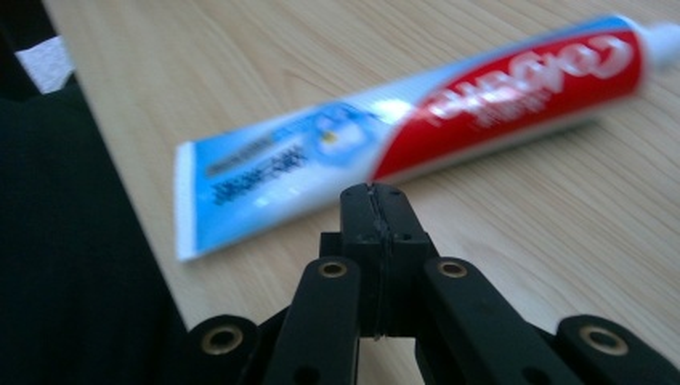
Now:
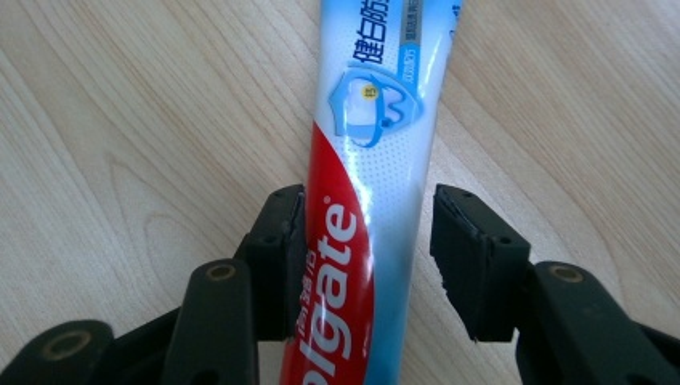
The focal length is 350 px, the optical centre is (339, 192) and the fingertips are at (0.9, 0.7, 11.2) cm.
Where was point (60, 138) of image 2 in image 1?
[251, 64]
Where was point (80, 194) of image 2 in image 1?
[262, 94]
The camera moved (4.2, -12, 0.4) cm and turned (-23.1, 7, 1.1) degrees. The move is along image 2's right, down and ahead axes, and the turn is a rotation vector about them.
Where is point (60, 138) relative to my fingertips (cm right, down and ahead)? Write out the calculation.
Match in image 1: (251, 64)
Lens distortion: small
Corrected for the turn = (251, 64) rotated by (23.1, -7, -1.1) degrees = (164, -146)
Disparity in y = -146 - 138 = -284 px
Pixels from centre = -146 - 192 = -338 px
Depth = (focal length × move down - pixels from centre × move ahead) / disparity = (350 × (-12) - (-338) × 0.4) / (-284) = (-4200 - (-135.2)) / (-284) = -4064.8 / (-284) = 14.3 cm
Right of the camera = (x - centre x) × depth / focal length = (60 - 339) × 14.3 / 350 = -11.4 cm
Down from the camera = (y - centre y) × depth / focal length = (138 - 192) × 14.3 / 350 = -2.2 cm
From the fingertips = (right, down, depth) - fingertips = (-11.4, -2.2, 14.3) - (0.9, 0.7, 11.2) = (-12.3, -2.9, 3.1) cm
Between the fingers? no
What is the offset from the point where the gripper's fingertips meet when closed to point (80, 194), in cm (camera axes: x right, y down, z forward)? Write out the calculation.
Match in image 1: (262, 94)
Lens distortion: small
Corrected for the turn = (262, 94) rotated by (23.1, -7, -1.1) degrees = (186, -95)
Disparity in y = -95 - 194 = -289 px
Pixels from centre = -95 - 192 = -287 px
Depth = (focal length × move down - pixels from centre × move ahead) / disparity = (350 × (-12) - (-287) × 0.4) / (-289) = (-4200 - (-114.8)) / (-289) = -4085.2 / (-289) = 14.1 cm
Right of the camera = (x - centre x) × depth / focal length = (80 - 339) × 14.1 / 350 = -10.4 cm
Down from the camera = (y - centre y) × depth / focal length = (194 - 192) × 14.1 / 350 = 0.1 cm
From the fingertips = (right, down, depth) - fingertips = (-10.4, 0.1, 14.1) - (0.9, 0.7, 11.2) = (-11.3, -0.6, 2.9) cm
Between the fingers? no
